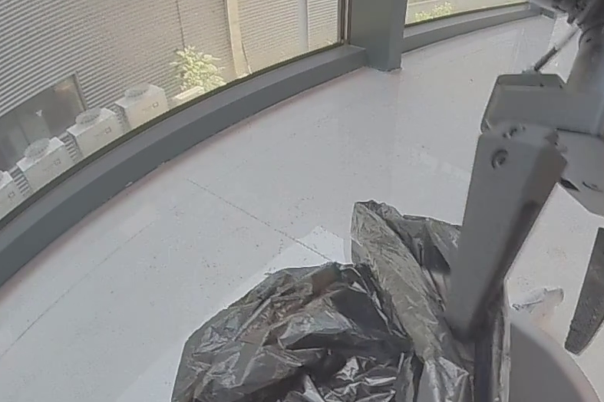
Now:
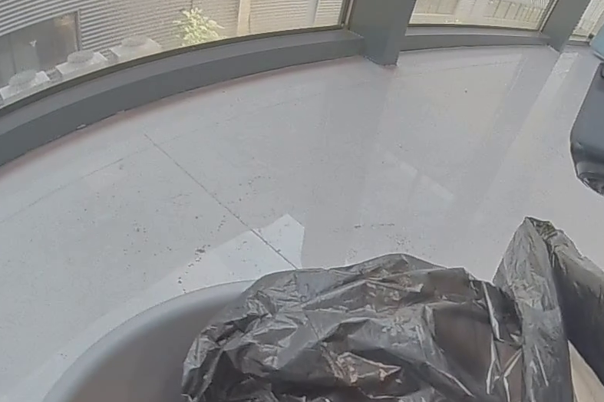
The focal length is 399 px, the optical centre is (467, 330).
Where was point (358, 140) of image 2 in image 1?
[382, 147]
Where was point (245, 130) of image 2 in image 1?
[278, 158]
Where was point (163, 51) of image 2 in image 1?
[177, 103]
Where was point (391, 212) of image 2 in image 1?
[426, 208]
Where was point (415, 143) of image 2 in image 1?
[434, 139]
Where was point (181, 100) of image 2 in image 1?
[212, 143]
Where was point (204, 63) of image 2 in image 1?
[225, 105]
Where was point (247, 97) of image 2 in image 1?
[271, 128]
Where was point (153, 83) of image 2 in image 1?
[183, 133]
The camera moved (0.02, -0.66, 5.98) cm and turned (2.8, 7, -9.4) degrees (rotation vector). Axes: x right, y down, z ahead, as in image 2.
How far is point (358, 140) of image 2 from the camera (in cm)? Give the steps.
Match in image 1: (382, 147)
Lens distortion: too large to triangulate
Estimated depth ~ 68.7 cm
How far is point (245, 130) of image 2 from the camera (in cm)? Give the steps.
Match in image 1: (278, 158)
Lens distortion: too large to triangulate
Estimated depth ~ 59.6 cm
